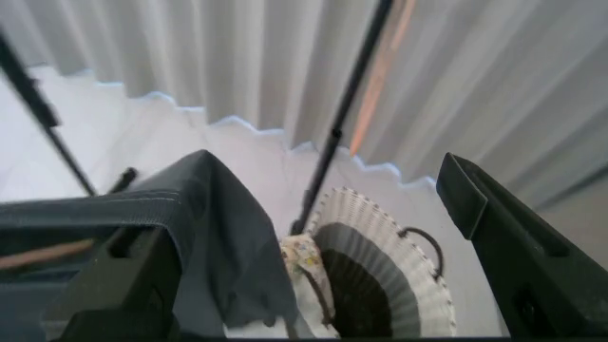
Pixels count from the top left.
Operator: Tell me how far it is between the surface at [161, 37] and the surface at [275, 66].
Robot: 0.48 meters
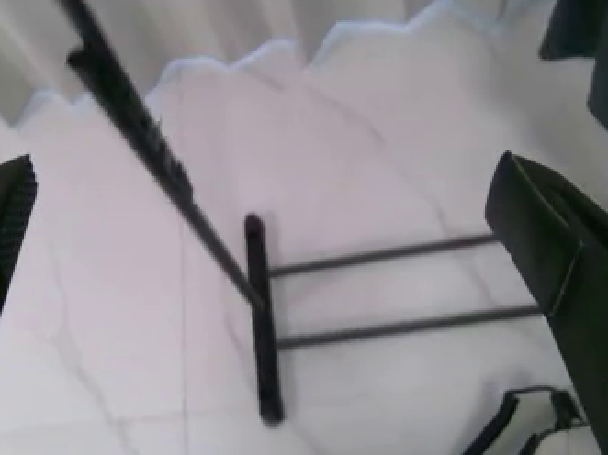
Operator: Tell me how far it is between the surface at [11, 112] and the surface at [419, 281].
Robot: 1.05 meters
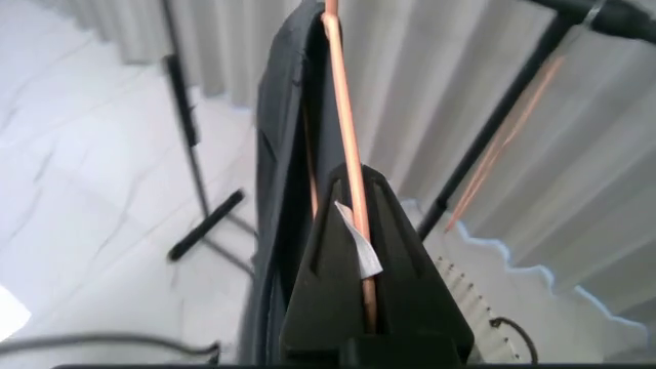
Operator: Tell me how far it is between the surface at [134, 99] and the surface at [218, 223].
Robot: 0.91 meters
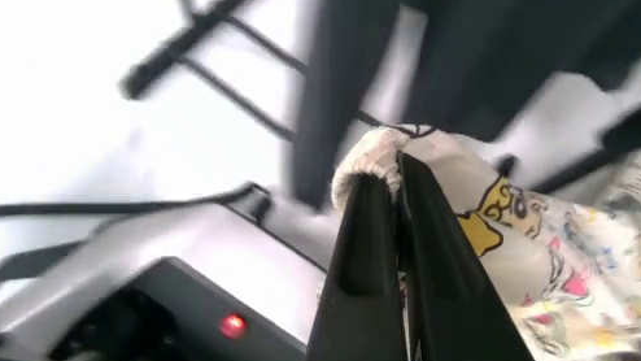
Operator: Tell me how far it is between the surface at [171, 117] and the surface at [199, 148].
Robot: 0.09 meters
